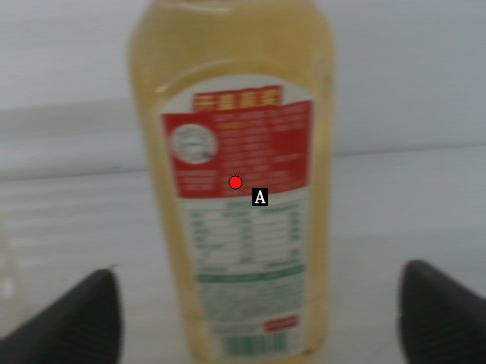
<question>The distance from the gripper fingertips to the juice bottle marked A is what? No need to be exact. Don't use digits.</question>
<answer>Three centimetres.</answer>
